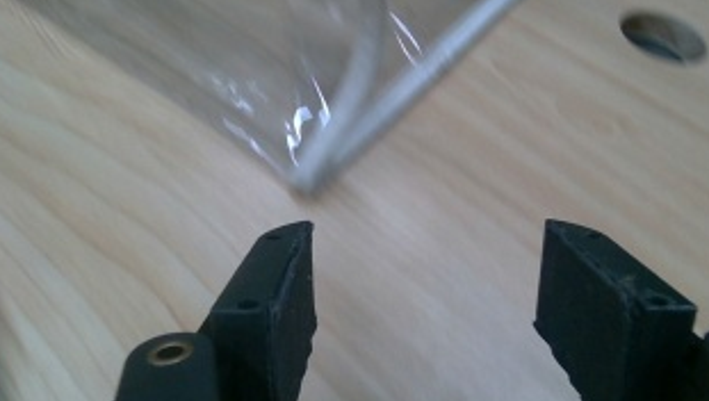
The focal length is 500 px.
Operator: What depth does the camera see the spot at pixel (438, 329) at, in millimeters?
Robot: Approx. 157 millimeters
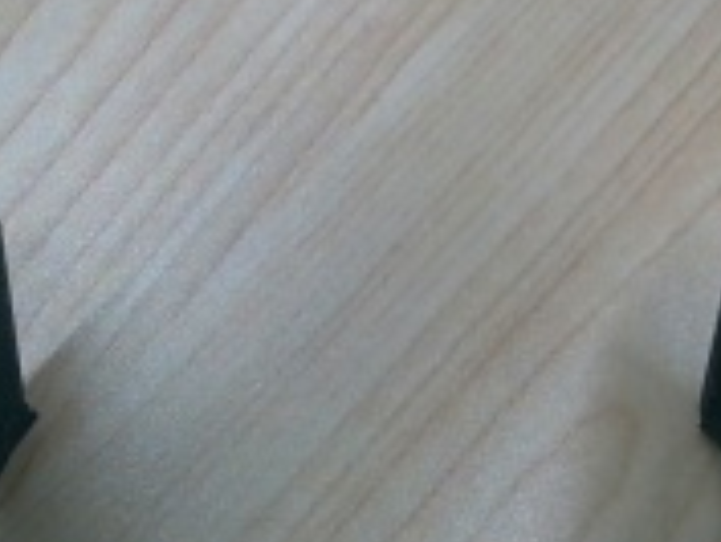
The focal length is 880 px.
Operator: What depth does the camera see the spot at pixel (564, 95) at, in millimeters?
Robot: Approx. 125 millimeters
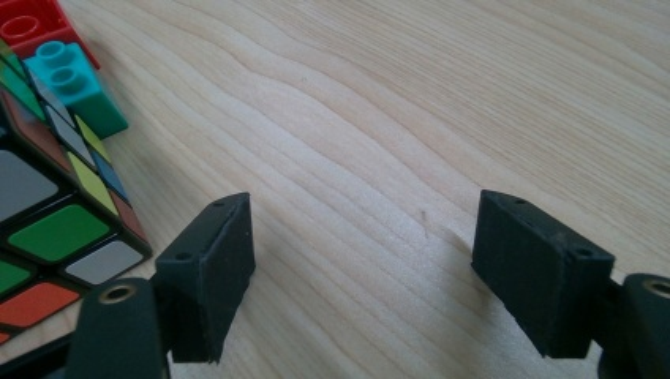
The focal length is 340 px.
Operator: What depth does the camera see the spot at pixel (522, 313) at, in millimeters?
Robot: Approx. 74 millimeters
